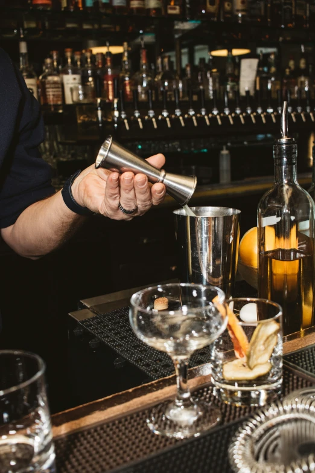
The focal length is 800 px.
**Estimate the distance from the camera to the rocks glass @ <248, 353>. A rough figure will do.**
roughly 73 cm

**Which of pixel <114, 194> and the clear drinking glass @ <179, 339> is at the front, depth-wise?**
the clear drinking glass @ <179, 339>

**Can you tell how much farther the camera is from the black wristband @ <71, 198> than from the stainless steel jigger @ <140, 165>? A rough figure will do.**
roughly 16 cm

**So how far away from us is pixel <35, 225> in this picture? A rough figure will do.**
roughly 114 cm

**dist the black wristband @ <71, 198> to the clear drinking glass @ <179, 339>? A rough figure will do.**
roughly 42 cm

